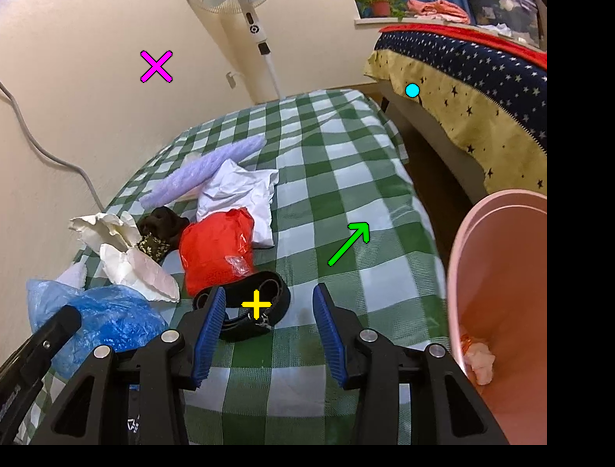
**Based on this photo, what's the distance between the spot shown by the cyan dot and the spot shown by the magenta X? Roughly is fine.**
approx. 30 in

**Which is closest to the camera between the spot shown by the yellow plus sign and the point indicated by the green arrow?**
the spot shown by the yellow plus sign

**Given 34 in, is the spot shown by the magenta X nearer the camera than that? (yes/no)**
yes

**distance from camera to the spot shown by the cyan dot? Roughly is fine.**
approx. 21 in

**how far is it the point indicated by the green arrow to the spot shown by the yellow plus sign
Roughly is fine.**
approx. 4 in

